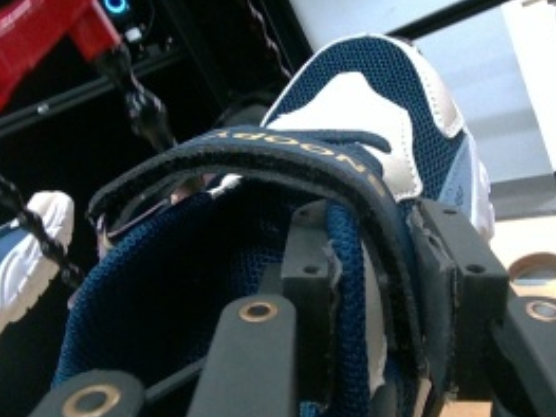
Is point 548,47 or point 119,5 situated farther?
point 548,47

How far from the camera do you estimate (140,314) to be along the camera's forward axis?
11.2 cm

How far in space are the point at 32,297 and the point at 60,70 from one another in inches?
42.41

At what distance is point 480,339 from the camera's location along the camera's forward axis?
2.90 inches

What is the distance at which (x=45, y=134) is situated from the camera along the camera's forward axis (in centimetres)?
128.2

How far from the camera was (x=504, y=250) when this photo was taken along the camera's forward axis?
42.3 centimetres

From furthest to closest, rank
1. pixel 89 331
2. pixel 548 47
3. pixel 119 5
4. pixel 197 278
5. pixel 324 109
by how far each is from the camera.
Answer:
pixel 548 47
pixel 119 5
pixel 324 109
pixel 197 278
pixel 89 331

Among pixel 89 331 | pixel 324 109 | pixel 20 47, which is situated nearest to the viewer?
pixel 89 331

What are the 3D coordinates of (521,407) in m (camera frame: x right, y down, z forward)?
(0.035, 0.029, 0.062)

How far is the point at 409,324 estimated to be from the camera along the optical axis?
8.9cm

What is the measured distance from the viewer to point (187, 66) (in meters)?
1.578

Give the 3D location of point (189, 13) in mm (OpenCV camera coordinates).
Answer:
(-286, -640, 1555)

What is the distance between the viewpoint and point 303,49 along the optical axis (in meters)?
1.829

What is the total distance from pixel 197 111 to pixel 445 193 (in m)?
1.538

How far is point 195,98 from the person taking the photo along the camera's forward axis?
63.26 inches

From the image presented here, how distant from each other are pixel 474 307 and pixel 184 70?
1.618m

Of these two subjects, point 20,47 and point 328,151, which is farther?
point 20,47

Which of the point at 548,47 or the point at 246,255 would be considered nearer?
the point at 246,255

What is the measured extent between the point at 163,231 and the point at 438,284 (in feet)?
0.209

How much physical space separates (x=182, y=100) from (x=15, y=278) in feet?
4.039

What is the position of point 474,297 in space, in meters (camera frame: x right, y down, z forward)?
(0.032, 0.015, 0.072)

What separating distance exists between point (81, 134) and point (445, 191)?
1.354 meters

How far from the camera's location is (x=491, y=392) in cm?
7.5
